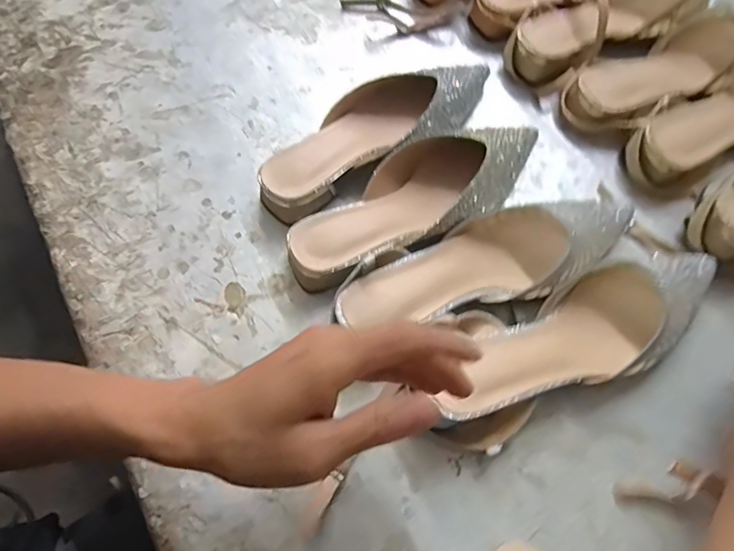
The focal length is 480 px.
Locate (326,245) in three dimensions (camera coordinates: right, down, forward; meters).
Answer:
(-0.032, -0.024, 0.378)

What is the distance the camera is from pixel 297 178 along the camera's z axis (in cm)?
40.3

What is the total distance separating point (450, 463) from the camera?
34.6 cm

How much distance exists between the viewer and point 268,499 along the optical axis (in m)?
0.332

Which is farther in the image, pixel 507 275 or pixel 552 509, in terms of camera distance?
pixel 507 275

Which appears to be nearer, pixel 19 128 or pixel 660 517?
pixel 660 517

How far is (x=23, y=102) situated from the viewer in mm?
467

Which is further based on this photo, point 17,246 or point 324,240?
point 17,246

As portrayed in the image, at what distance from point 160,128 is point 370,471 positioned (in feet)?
1.215

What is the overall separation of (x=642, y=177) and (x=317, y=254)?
31.0cm

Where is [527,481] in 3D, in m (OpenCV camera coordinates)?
(0.115, 0.147, 0.341)

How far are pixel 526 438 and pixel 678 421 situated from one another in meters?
0.116

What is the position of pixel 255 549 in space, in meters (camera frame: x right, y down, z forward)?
(-0.074, 0.183, 0.319)

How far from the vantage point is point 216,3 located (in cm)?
54.1

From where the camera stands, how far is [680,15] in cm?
49.4

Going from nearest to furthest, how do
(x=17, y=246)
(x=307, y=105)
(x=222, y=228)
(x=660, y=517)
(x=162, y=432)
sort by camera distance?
(x=162, y=432)
(x=660, y=517)
(x=222, y=228)
(x=307, y=105)
(x=17, y=246)

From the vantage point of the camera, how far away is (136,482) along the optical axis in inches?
13.16

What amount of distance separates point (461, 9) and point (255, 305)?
15.93 inches

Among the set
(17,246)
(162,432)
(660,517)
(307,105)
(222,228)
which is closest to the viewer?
(162,432)

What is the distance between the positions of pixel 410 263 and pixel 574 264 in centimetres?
12.7

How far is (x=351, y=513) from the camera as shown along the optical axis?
326 millimetres

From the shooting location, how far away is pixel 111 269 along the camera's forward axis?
39.8cm

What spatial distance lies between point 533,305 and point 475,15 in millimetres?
353
